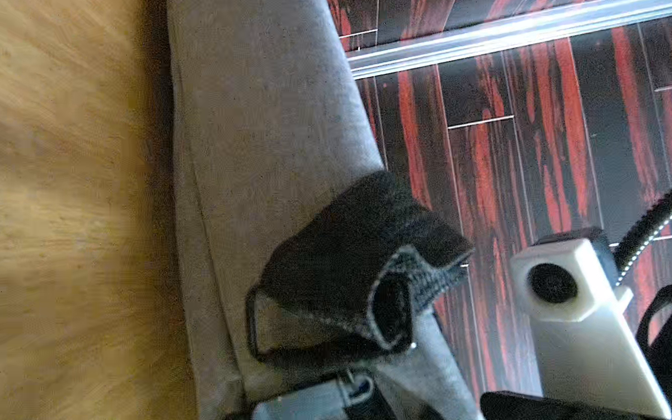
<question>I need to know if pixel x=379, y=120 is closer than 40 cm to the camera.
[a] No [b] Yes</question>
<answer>[a] No</answer>
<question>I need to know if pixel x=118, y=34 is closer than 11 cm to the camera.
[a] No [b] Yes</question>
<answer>[a] No</answer>
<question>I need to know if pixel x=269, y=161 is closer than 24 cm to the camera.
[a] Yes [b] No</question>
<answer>[a] Yes</answer>
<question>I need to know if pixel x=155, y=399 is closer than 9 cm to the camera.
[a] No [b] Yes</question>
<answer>[a] No</answer>
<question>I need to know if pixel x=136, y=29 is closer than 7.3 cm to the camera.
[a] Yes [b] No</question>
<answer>[b] No</answer>
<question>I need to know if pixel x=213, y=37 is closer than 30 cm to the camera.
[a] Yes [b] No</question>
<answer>[a] Yes</answer>
